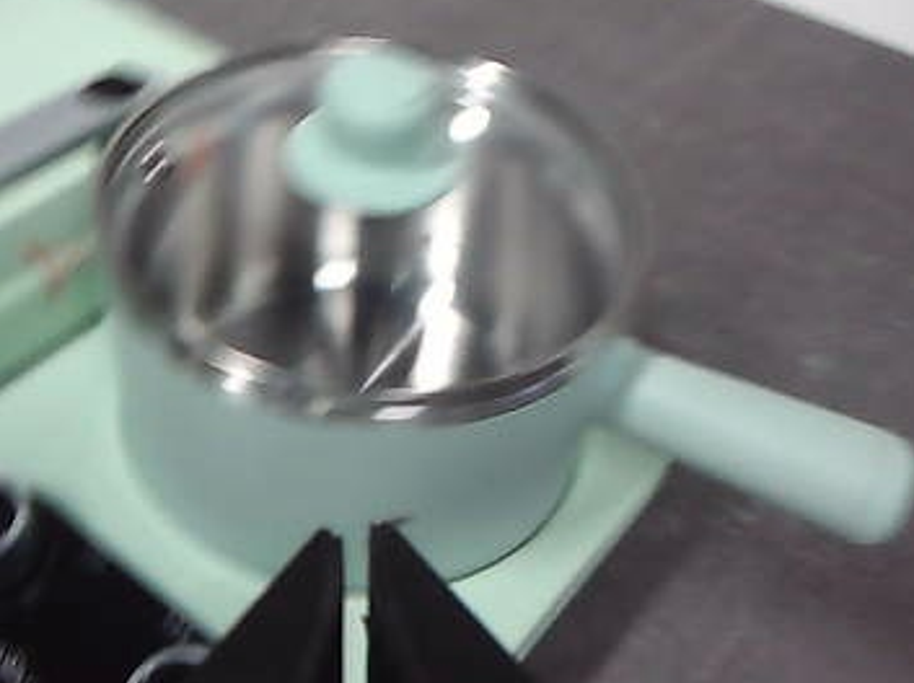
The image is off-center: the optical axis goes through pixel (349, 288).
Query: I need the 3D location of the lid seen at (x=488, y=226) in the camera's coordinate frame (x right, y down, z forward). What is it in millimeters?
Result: [44, -20, 370]
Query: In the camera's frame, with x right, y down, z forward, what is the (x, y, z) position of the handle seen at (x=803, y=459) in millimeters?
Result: [123, 46, 316]
